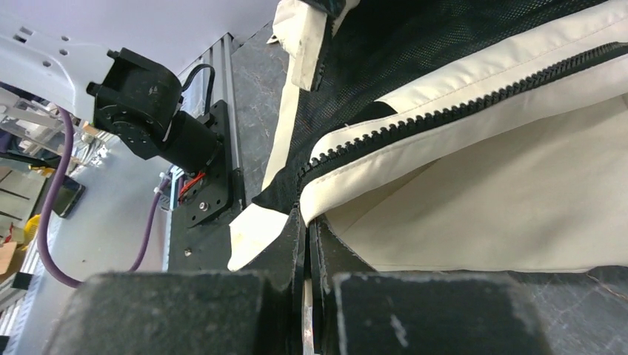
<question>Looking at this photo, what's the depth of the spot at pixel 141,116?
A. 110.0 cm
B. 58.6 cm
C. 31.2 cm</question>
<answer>C.</answer>
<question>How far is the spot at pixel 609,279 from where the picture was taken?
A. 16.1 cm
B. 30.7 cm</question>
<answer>A.</answer>
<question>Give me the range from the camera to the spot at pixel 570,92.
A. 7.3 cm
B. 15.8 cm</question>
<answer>B.</answer>
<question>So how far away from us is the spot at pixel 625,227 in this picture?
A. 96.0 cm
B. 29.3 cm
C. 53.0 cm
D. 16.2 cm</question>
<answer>D.</answer>
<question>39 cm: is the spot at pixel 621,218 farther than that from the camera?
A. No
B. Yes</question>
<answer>A.</answer>
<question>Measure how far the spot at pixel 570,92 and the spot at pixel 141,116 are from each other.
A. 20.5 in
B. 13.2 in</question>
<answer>B.</answer>
